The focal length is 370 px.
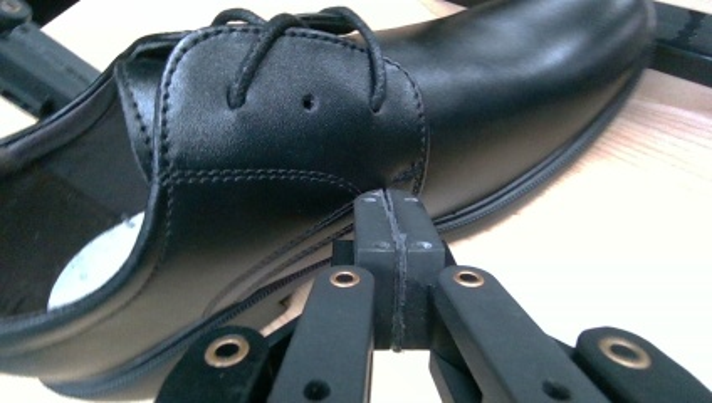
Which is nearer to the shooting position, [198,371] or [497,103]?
[198,371]

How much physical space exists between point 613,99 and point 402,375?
14.9cm

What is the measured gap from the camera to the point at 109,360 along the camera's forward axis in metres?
0.115

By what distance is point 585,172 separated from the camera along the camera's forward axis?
0.159 metres

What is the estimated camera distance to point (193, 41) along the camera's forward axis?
7.8cm

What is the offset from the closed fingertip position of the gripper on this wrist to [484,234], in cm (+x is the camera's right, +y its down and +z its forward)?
(4.7, 0.8, 4.4)

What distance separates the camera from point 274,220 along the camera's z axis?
0.092 m

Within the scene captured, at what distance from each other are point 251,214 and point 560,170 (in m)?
0.134

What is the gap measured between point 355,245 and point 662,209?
14.0cm

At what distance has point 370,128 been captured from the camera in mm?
97

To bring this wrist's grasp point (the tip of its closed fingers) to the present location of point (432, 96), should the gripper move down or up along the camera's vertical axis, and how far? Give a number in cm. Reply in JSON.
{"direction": "up", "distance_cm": 3.7}

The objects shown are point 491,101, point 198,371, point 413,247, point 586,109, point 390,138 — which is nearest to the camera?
point 198,371

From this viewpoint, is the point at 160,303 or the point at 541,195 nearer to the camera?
the point at 160,303

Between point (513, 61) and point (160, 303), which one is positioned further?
point (513, 61)

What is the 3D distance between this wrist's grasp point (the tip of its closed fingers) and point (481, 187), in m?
0.051

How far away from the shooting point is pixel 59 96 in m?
0.129

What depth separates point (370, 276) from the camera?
0.234 feet

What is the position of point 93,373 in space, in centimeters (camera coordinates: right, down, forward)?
(-8.7, 5.7, 12.0)

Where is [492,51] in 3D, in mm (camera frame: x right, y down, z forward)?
(52, -56, 137)

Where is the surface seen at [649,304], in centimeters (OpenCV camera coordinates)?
(10.7, 3.8, 13.1)

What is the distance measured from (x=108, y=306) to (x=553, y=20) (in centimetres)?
17.1

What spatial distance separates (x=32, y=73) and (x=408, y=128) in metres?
0.131

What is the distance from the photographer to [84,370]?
0.116 meters

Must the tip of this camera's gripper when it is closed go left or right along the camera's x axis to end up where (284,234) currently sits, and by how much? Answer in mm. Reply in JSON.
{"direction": "left", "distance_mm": 27}

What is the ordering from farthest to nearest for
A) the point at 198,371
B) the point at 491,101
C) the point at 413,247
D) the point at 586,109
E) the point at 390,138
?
the point at 586,109 → the point at 491,101 → the point at 390,138 → the point at 413,247 → the point at 198,371

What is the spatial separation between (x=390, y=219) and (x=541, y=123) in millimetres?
89

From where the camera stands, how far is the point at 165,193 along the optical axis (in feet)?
0.249
